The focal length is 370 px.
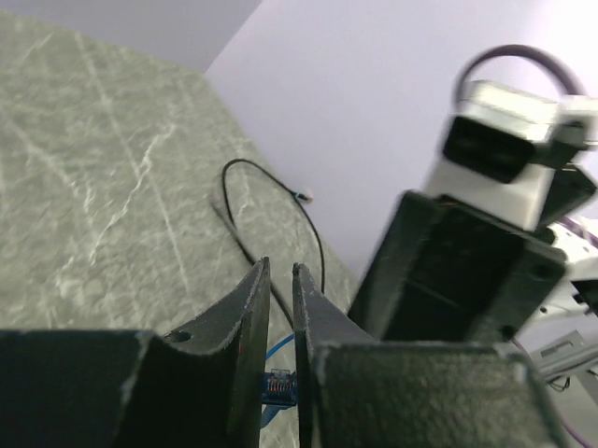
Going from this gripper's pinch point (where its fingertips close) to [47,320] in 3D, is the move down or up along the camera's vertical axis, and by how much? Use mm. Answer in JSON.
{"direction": "down", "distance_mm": 63}

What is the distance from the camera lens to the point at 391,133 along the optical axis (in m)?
0.778

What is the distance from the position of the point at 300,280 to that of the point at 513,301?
11.4cm

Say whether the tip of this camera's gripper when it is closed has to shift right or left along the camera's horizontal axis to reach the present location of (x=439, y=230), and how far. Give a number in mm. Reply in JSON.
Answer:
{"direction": "right", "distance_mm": 81}

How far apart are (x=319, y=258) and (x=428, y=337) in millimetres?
560

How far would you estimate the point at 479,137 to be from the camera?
6.56 inches

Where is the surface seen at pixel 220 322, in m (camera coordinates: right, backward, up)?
(-0.018, -0.084, -0.022)

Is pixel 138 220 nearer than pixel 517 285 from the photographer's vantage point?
No

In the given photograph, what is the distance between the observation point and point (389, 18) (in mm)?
736

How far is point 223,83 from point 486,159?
0.851 m

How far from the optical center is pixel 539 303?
167mm

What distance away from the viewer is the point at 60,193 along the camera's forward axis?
39.4 cm

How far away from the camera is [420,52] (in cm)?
72.7

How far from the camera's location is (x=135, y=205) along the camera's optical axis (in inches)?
18.42

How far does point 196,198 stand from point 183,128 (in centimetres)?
17.9

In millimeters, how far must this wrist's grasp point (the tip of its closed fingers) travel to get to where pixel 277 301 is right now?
432

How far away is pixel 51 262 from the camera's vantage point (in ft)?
1.124

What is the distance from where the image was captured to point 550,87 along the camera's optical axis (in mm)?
654

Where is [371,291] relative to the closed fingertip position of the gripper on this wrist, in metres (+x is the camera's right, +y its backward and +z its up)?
(0.044, -0.042, -0.016)

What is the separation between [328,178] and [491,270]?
2.226ft

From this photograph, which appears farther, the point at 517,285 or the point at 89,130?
the point at 89,130

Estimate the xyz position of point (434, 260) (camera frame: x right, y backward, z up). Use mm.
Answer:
(74, -199, -19)

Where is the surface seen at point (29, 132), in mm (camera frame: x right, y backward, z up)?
(-306, -412, 108)

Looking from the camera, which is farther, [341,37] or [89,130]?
[341,37]

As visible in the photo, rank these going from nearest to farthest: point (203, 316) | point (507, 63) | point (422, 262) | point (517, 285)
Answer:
1. point (203, 316)
2. point (517, 285)
3. point (422, 262)
4. point (507, 63)

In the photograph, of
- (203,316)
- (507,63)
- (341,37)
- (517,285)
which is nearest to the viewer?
(203,316)

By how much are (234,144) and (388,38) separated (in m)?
0.388
